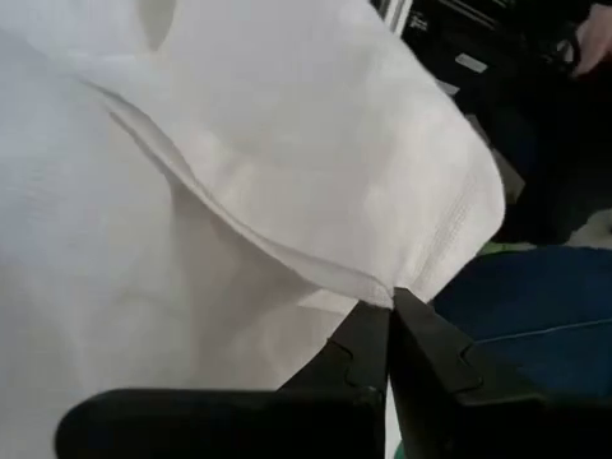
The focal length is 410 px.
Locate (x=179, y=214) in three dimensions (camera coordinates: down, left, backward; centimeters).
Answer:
(-0.7, 5.8, -19.3)

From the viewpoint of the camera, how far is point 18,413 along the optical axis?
0.168 m

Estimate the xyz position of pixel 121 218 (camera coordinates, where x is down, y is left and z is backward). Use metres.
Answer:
(-0.005, 0.082, -0.190)

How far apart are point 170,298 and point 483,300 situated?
0.352 meters

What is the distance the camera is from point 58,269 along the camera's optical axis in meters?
0.184

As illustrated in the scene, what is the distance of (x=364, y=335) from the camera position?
74mm

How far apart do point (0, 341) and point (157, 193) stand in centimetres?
8.5

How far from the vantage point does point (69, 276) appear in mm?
185

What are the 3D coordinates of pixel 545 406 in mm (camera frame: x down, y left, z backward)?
(15, -20, -33)

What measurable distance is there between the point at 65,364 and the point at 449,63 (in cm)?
46.2

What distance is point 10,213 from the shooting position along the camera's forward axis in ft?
0.602

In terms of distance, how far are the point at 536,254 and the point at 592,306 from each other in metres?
0.096

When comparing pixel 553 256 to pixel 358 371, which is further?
pixel 553 256

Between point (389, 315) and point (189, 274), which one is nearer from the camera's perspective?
point (389, 315)

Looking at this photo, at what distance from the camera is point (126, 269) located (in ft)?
0.621

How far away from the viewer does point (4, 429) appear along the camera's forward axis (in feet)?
0.544

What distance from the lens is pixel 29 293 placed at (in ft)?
0.591

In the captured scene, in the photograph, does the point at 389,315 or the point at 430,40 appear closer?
the point at 389,315

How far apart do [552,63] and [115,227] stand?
1.707ft

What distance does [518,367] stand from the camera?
39.6 centimetres

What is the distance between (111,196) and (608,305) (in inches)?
19.36

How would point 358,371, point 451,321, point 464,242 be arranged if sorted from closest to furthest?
point 358,371
point 464,242
point 451,321

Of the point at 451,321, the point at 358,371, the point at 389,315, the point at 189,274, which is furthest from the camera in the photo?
the point at 451,321
